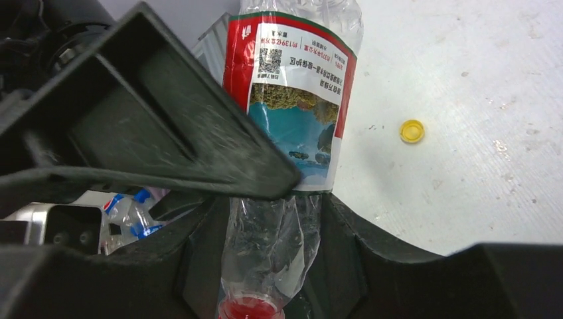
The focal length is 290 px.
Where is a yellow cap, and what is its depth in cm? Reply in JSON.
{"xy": [412, 131], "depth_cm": 38.4}
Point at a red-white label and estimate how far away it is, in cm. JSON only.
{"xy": [292, 92], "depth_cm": 11.2}
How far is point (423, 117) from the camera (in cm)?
38.1
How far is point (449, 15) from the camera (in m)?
0.379
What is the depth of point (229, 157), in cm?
9.7
